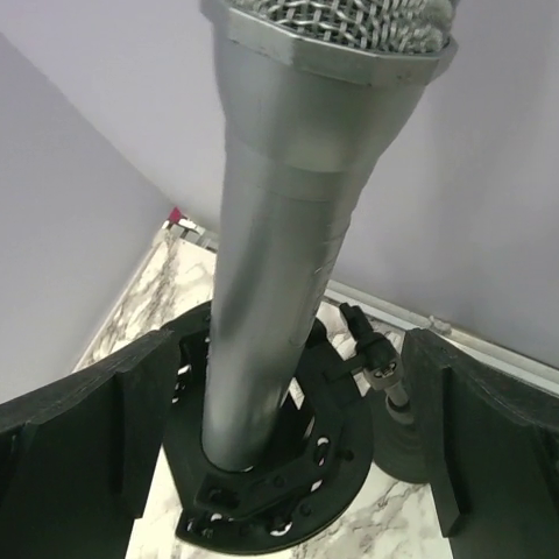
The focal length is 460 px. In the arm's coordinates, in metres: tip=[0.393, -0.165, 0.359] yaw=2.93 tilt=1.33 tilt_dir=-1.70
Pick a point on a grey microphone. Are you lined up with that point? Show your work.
Grey microphone: pixel (281, 233)
Where the gripper would land, going straight down: (289, 342)
Offset right in the image ≈ 0.015 m
Offset up in the image ≈ 0.009 m
Image right, in the arm's axes = (cos(yaw), sin(yaw)) = (cos(2.93), sin(2.93)) = (-0.978, 0.210)
Image up, in the arm's axes = (-sin(yaw), cos(yaw)) = (-0.210, -0.978)
Move = offset right × image right + offset up × image up = 0.015 × (-0.978, 0.210) + 0.009 × (-0.210, -0.978) = (-0.017, -0.006) m
New position = tip + move = (0.393, -0.165) + (-0.017, -0.006) = (0.376, -0.171) m
Length of the move = √((-0.017)² + (-0.006)²) = 0.018 m
Lined up (within 0.02 m)? 0.018 < 0.02, so yes
